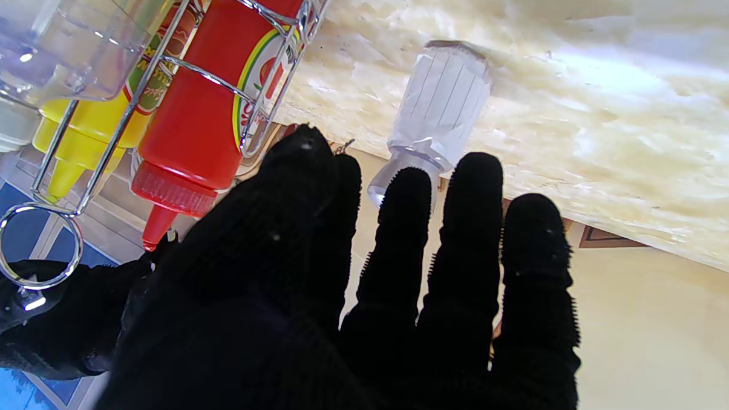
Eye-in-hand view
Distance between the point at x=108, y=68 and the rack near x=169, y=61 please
Roughly 4 cm
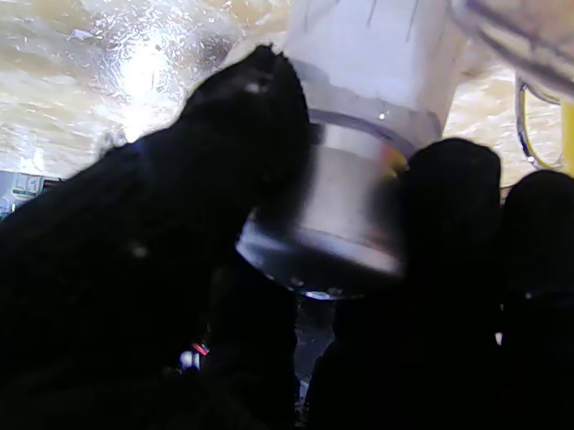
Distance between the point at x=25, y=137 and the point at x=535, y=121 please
Roughly 53 cm
